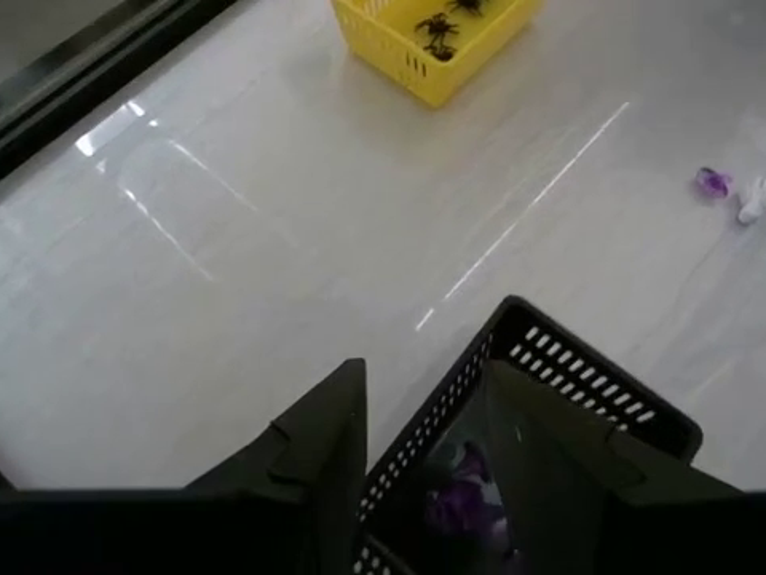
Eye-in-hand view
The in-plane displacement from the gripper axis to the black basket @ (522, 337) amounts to 7 cm right and 6 cm down.
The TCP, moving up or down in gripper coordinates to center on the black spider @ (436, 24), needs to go 11 cm up.
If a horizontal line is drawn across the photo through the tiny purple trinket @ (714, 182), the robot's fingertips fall below it.
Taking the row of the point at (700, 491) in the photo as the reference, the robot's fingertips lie above it.
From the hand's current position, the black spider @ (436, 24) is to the right.
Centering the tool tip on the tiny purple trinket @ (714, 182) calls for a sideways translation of 22 cm right.
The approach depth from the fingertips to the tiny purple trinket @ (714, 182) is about 26 cm.
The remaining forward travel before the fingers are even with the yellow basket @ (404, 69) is 28 cm.
